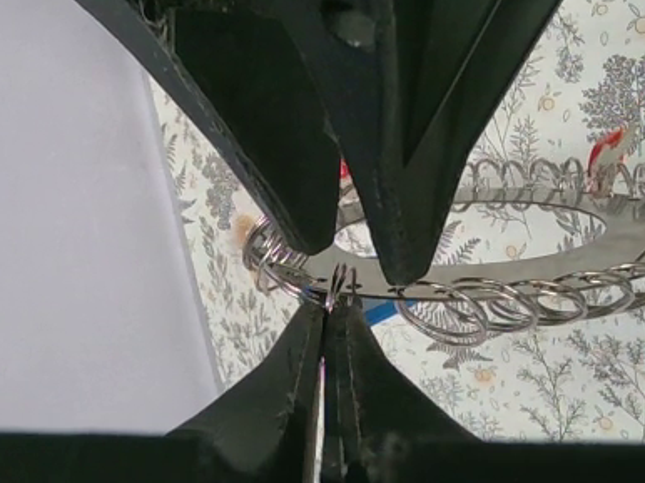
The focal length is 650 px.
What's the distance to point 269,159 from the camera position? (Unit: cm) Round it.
About 13 centimetres

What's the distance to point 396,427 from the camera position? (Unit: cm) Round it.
About 8 centimetres

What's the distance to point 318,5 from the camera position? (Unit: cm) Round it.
About 8 centimetres

